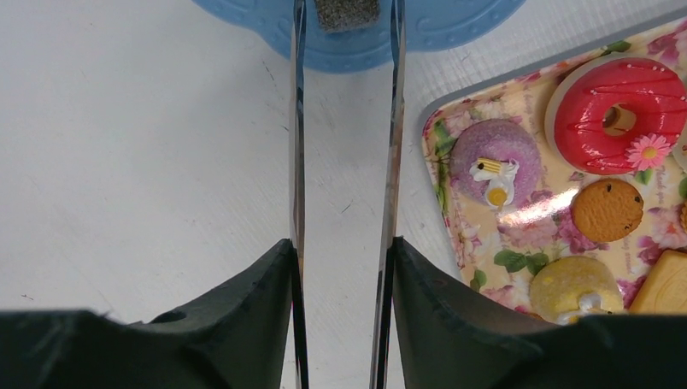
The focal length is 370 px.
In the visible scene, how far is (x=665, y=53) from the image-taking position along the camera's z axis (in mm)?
211

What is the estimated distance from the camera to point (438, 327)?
7.3 centimetres

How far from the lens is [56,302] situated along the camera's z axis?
35.2cm

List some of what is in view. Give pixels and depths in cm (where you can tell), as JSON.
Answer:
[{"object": "blue stand", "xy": [444, 23], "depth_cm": 21.5}, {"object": "dark biscuit", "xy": [346, 8]}]

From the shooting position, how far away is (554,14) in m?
0.21

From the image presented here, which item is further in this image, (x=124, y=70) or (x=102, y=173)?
(x=102, y=173)

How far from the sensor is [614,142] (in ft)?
0.66

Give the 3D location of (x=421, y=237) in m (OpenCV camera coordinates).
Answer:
(0.058, 0.032, 0.275)

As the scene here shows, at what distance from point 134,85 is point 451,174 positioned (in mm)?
233

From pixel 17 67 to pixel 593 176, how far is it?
0.41 metres

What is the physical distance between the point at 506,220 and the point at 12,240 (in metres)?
0.42

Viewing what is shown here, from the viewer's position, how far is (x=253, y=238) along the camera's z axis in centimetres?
29.6

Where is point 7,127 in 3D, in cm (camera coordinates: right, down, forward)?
(-26.7, -5.3, 29.4)

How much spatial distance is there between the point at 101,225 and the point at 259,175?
0.504 ft

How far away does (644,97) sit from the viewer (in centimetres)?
19.2

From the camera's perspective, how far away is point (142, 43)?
0.26 meters

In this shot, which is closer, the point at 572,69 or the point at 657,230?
the point at 572,69
